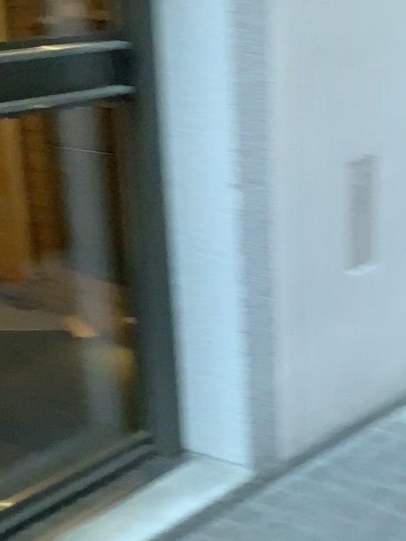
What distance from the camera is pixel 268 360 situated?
8.56 feet

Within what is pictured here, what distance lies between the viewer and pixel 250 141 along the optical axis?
2428 millimetres

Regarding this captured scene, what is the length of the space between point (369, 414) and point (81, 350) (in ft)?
3.66

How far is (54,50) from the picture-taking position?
226cm

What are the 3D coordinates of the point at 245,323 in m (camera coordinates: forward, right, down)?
(2.51, 0.11, 0.14)

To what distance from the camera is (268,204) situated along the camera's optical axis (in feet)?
8.26

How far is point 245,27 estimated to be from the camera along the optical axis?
7.76ft

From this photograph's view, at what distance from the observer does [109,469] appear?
2.55 m

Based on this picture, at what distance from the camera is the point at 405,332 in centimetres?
322

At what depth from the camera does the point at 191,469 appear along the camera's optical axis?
102 inches

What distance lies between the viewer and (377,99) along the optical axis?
2.90 meters

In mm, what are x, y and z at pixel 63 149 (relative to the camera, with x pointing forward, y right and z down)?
(3840, -550, -473)

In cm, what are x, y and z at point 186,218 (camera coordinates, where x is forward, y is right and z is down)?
(249, -4, -13)
